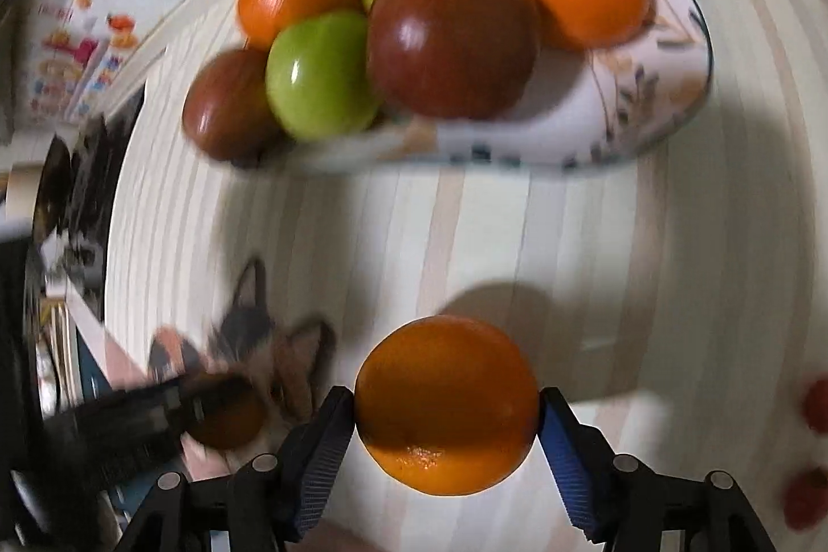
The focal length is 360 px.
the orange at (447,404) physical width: 5.5 cm
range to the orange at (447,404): 9.2 cm
